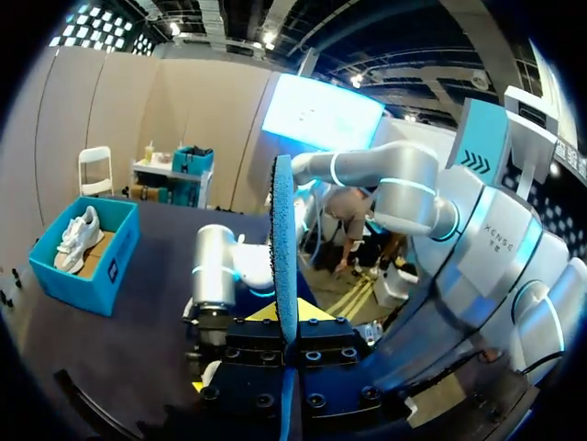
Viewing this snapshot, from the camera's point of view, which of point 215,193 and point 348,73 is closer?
point 215,193

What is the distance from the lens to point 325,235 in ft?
7.11

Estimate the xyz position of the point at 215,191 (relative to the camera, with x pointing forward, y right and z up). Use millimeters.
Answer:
(2208, -933, 407)

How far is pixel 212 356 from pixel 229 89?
2301 millimetres

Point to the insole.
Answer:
[282, 249]

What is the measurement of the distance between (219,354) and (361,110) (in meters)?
1.86

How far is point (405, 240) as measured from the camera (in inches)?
98.36

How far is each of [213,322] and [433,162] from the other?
50.1 centimetres

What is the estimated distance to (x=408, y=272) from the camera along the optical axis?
175.3 cm

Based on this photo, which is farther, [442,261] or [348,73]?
[348,73]

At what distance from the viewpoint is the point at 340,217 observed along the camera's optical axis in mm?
1908

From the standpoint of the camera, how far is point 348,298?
1869 millimetres

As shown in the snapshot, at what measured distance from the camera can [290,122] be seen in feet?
5.54

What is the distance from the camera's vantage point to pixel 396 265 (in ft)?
5.83

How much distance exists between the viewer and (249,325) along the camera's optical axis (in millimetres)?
82

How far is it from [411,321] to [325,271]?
5.197 ft

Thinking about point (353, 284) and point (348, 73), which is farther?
point (348, 73)

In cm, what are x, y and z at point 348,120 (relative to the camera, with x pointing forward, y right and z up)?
(151.2, 50.4, 93.5)
